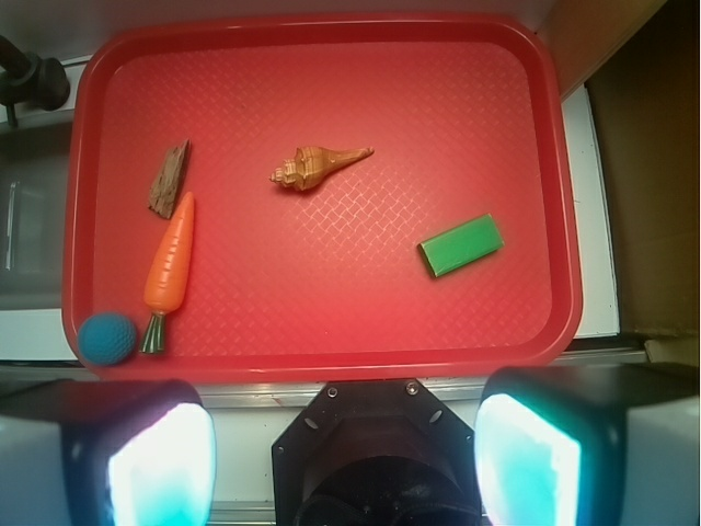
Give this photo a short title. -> Small objects on a red tray
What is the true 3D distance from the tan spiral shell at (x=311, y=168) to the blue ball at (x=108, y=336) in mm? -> 218 mm
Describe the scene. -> A red tray with a textured surface holds a toy-like carrot, a blue textured ball, a piece of brown wood, a tan spiral shell and a green block. The two gripper fingers, with bright glowing patches, show at the bottom of the view. Parts of a white surface and a brown box-like area are visible around the tray.
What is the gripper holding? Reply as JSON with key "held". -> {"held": null}
